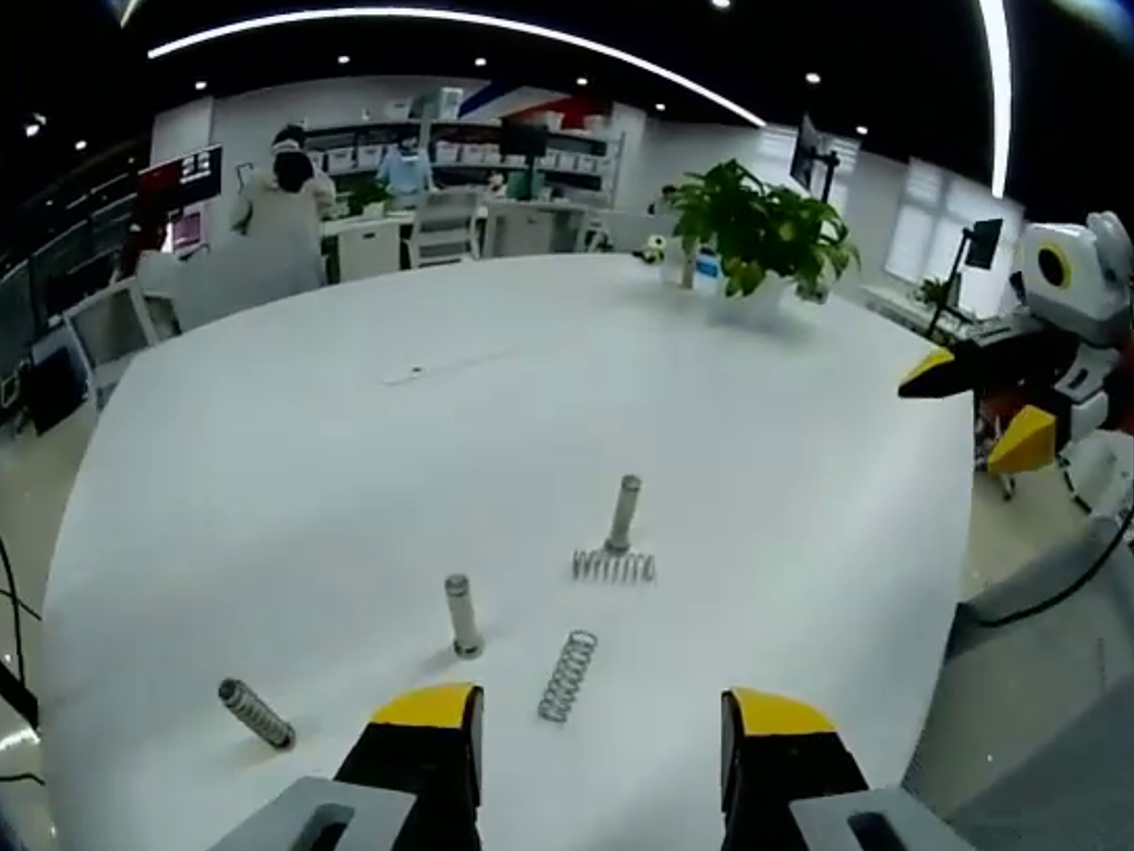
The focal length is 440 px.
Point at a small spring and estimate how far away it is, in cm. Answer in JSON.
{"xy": [595, 564], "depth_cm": 28.0}
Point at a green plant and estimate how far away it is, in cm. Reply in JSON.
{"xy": [768, 230], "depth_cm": 65.7}
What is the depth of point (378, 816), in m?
0.046
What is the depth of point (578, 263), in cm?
109.4
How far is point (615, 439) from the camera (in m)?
0.405
